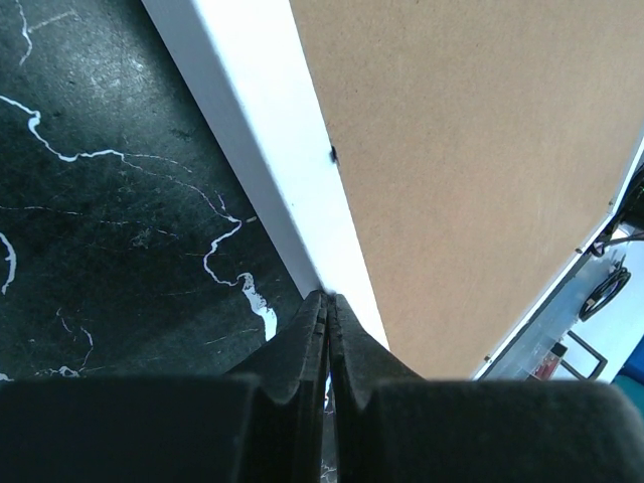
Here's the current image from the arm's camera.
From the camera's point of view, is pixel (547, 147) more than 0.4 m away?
no
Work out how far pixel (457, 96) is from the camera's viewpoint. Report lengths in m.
Around 0.151 m.
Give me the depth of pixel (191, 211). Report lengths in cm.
Approximately 12.2 cm.
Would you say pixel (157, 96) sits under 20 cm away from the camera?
yes
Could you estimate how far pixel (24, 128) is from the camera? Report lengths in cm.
Somewhere near 8.6 cm.
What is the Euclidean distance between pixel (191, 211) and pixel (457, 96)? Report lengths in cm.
Close to 9.8 cm.
